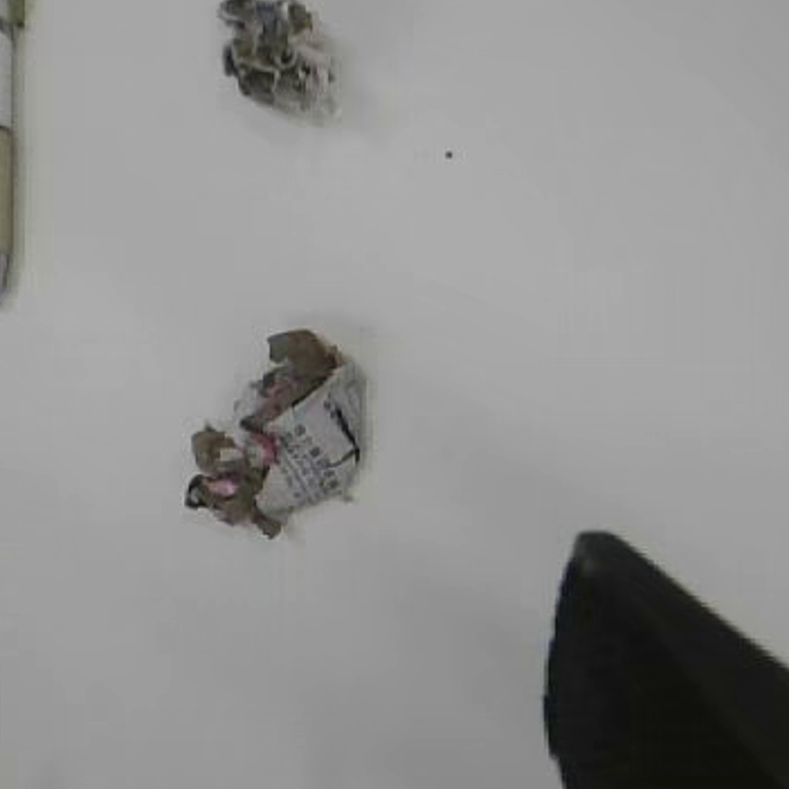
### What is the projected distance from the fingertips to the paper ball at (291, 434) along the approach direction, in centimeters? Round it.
15

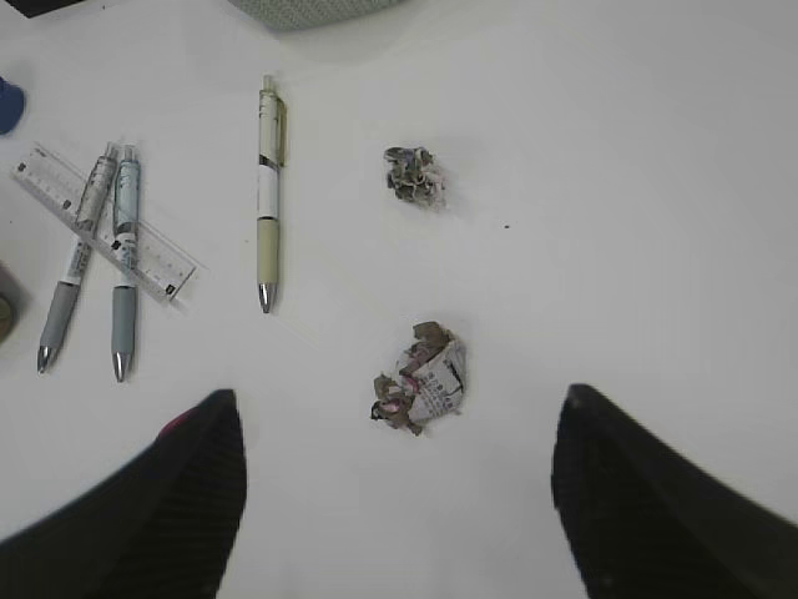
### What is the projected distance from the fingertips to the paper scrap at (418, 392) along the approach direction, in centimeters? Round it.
15

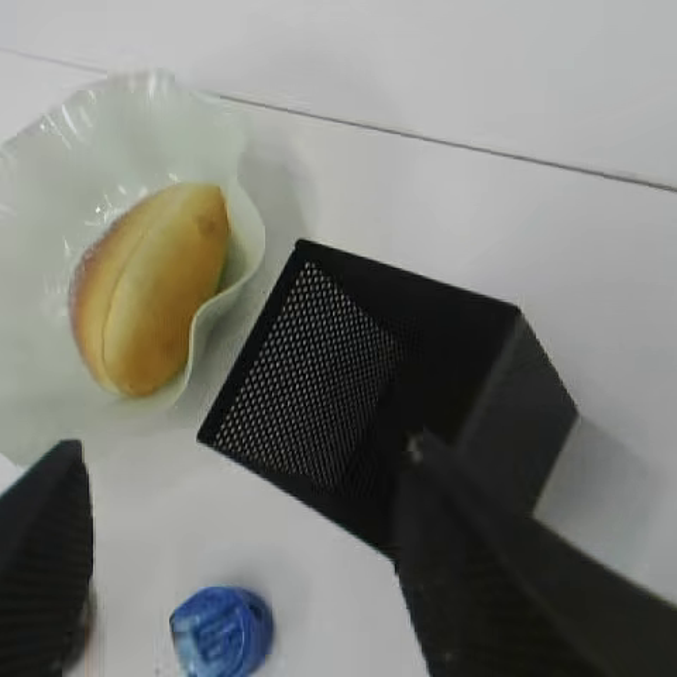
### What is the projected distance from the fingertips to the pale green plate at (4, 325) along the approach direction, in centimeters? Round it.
27

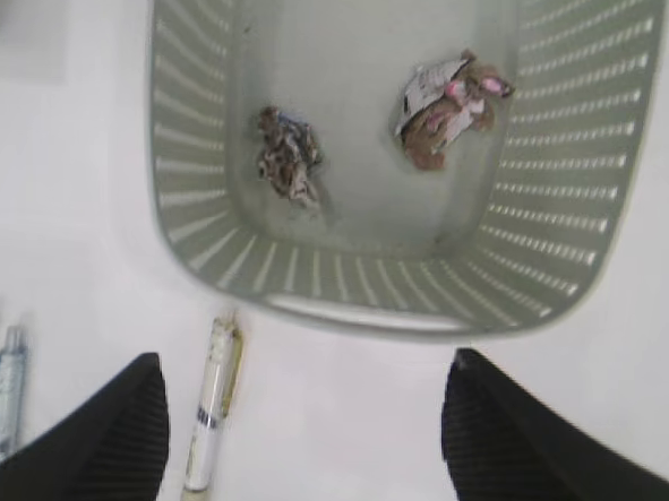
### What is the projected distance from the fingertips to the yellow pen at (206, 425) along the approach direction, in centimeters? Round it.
11

